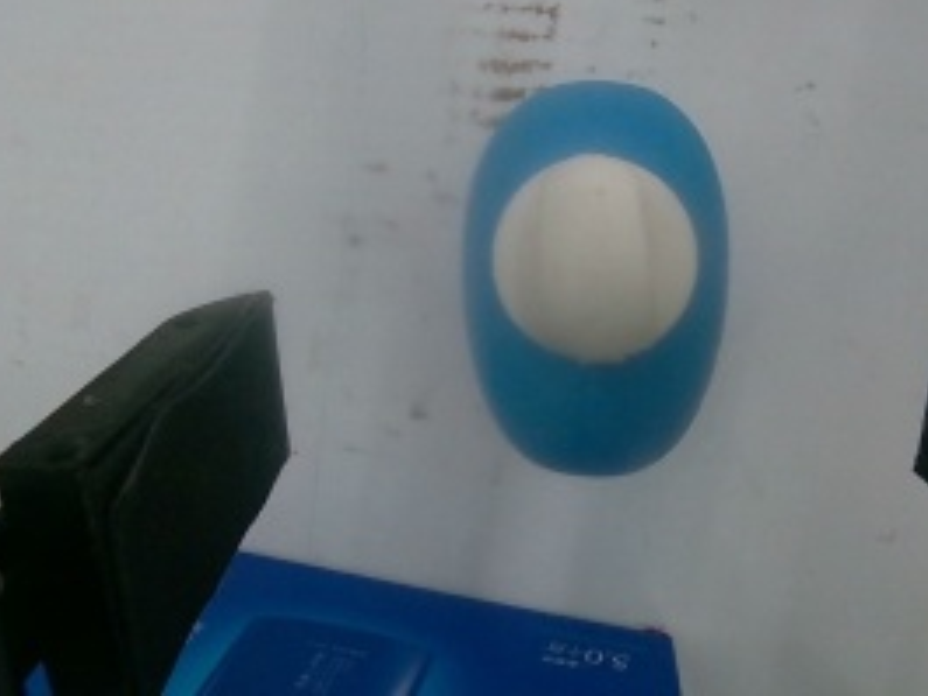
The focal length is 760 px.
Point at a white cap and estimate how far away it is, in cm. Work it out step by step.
Position in the image: (590, 257)
Endpoints: (523, 187), (667, 330)
Span in pixels = sqrt((667 - 523)**2 + (330 - 187)**2) = 203 px
Actual span ~ 3.2 cm
Depth = focal length * actual span / span in pixels = 760 * 3.2 / 203 = 12.0 cm
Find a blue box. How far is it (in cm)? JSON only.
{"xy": [428, 648], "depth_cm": 27.8}
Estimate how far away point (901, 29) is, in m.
0.29
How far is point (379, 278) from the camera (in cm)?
31.6
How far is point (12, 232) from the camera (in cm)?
32.9
